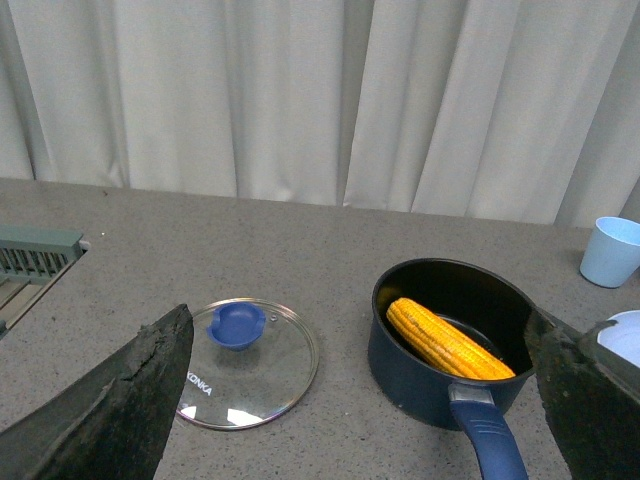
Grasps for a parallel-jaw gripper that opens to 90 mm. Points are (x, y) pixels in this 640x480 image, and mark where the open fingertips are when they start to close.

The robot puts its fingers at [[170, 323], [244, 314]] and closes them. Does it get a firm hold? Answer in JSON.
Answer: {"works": false, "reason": "slips"}

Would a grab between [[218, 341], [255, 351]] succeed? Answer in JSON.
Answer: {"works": false, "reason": "too_narrow"}

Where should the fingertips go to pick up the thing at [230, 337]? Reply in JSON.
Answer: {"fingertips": [[198, 349], [276, 340]]}

